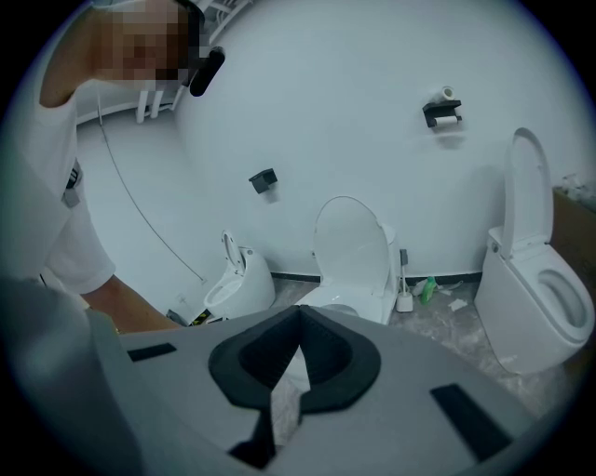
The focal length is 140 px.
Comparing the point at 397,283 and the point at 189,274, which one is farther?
the point at 189,274

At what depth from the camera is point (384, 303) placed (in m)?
0.496

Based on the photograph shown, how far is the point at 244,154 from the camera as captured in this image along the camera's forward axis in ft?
3.310

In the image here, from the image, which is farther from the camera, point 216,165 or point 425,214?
point 216,165

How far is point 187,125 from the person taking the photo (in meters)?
1.132

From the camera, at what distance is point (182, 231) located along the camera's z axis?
136.1 centimetres

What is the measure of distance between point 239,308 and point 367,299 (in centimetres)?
99.3

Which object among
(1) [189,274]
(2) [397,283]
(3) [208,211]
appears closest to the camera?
(2) [397,283]

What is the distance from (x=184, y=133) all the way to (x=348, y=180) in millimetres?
2014

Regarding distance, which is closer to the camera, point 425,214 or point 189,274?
point 425,214

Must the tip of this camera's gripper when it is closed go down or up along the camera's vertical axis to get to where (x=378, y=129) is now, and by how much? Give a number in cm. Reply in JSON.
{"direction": "up", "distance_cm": 58.7}

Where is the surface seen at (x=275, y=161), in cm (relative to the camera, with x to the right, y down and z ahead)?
(-17.0, -52.7, 92.2)

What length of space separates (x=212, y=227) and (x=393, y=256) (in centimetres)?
188.6

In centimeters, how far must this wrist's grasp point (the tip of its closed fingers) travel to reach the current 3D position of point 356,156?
81.4

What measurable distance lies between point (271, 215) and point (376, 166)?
87.9cm

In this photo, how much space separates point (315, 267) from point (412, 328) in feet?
2.912

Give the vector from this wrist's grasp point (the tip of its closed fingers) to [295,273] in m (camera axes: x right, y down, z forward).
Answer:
(-0.030, 0.357, 1.356)

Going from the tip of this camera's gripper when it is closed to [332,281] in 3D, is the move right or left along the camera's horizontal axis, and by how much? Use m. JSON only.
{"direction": "right", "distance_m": 0.184}

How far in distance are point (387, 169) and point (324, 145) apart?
1.238 feet

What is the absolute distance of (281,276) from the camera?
1.599 metres

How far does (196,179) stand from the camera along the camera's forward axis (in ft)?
4.898

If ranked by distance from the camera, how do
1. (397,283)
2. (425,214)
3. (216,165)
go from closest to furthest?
(397,283), (425,214), (216,165)

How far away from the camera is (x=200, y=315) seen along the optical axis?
1.390 metres

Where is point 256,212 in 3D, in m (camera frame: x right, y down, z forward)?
(-0.400, -0.216, 1.278)

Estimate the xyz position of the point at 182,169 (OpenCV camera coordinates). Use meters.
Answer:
(-1.448, -0.815, 1.345)

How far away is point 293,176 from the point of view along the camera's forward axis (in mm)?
918

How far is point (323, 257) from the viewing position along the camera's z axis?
70.2 cm
